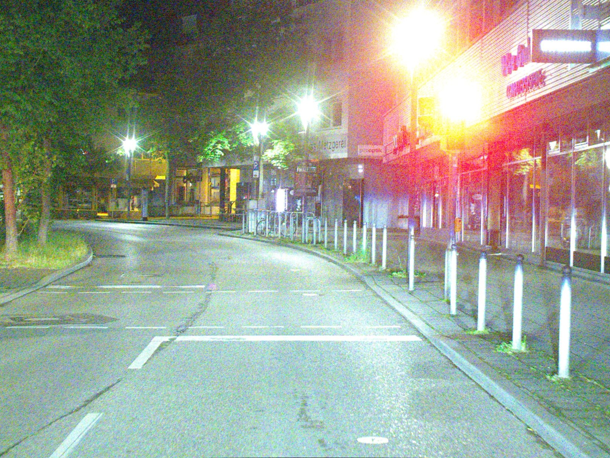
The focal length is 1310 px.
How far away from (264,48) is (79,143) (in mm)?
24206

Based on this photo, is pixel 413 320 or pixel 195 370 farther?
pixel 413 320

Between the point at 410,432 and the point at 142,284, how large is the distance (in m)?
14.9

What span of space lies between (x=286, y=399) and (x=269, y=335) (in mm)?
4704

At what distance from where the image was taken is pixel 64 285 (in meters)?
23.1

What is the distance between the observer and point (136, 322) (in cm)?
1649

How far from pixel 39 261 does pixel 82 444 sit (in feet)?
65.9

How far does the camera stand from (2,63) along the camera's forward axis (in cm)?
2791

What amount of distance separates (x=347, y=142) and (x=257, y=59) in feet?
19.9

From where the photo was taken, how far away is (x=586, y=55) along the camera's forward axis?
17837 mm

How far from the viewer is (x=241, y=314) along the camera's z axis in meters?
17.7

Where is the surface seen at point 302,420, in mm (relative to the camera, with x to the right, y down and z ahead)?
(-19, 1321, 9067)

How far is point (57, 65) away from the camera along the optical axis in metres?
28.8

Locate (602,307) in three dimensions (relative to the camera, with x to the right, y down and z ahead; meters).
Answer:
(4.13, 1.07, 18.16)

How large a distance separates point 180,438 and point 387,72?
175 ft

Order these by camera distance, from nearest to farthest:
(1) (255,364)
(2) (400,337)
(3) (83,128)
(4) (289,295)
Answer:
(1) (255,364) → (2) (400,337) → (4) (289,295) → (3) (83,128)

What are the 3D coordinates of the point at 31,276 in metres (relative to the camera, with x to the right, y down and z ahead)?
(-5.11, 0.88, 24.41)

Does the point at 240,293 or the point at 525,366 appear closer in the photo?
the point at 525,366

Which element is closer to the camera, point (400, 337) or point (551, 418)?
point (551, 418)

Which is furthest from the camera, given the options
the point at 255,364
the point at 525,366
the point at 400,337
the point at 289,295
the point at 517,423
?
the point at 289,295

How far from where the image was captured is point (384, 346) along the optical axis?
13.9m

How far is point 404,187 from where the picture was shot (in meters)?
61.6

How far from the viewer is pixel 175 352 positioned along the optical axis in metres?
13.3
